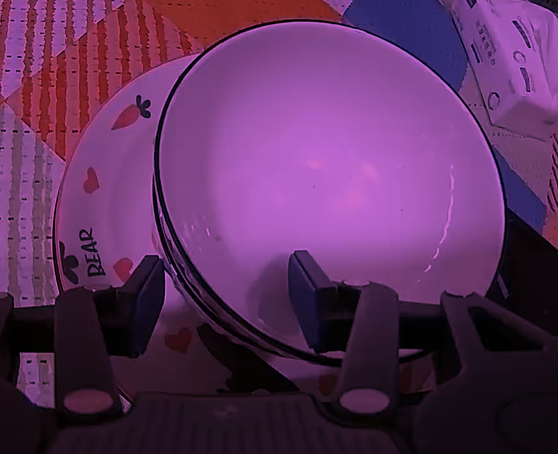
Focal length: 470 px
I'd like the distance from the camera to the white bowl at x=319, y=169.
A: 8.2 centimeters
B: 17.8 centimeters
B
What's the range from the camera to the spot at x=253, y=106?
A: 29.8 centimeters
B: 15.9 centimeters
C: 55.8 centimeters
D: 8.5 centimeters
B
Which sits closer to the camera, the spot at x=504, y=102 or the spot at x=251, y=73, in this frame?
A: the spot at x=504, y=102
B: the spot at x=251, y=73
B
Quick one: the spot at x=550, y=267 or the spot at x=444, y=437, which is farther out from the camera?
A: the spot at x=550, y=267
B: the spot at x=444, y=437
A
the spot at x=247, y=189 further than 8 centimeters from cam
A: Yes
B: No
A
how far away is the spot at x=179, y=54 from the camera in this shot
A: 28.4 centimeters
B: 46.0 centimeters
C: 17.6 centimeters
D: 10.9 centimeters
A
